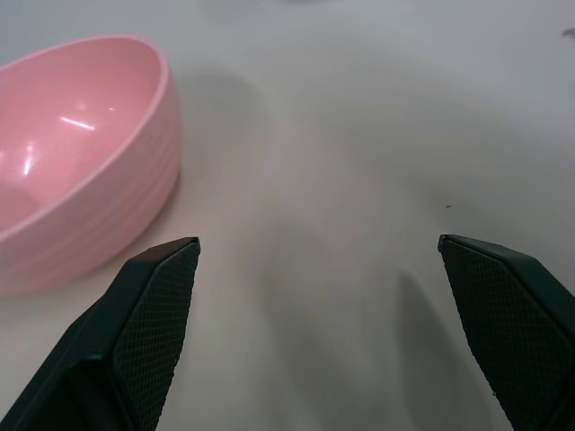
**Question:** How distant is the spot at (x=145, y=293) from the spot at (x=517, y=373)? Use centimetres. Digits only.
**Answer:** 7.4

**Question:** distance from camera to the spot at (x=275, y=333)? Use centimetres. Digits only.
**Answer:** 12.6

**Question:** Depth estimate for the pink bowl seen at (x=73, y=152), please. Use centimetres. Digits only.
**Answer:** 20.8

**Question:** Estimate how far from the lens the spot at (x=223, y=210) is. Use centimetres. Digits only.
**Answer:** 17.0

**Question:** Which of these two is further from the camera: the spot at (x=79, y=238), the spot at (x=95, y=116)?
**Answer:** spot at (x=95, y=116)

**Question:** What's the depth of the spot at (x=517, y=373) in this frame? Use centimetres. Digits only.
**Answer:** 6.9

